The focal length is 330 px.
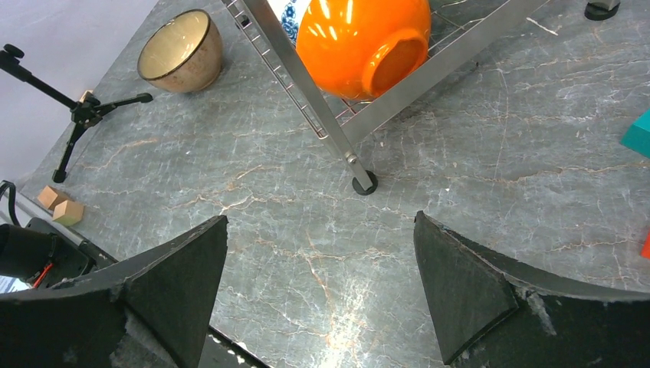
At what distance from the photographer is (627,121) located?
24.7 centimetres

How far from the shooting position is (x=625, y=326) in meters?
0.05

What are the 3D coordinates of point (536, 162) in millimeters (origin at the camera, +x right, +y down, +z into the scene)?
(169, -18, 261)

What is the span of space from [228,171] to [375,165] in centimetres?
18.2

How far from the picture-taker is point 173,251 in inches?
3.88

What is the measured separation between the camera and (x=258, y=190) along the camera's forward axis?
366mm

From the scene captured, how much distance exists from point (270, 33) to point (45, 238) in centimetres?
48.0

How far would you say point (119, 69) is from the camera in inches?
25.52

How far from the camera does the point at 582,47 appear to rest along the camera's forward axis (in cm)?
28.6

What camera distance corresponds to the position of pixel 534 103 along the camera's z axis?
0.28 meters

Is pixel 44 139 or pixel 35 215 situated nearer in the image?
pixel 35 215

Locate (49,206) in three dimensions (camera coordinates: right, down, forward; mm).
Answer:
(-409, 32, 489)

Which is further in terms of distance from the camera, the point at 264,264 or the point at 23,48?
the point at 23,48

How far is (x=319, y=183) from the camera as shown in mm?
337

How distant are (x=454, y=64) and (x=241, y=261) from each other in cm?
26.7

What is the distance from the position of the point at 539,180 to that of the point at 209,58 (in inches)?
16.11

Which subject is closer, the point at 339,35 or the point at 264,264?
the point at 339,35
